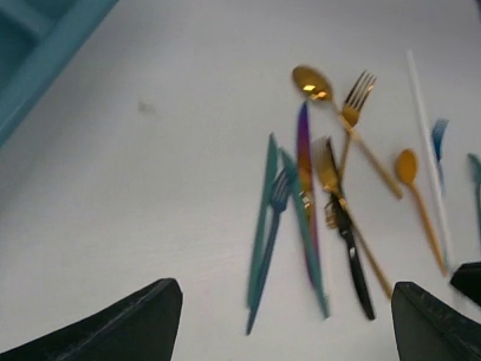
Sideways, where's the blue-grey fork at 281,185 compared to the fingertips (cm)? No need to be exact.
2 centimeters left.
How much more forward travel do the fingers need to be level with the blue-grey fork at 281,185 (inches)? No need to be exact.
11 inches.
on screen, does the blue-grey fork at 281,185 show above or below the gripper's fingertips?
Above.
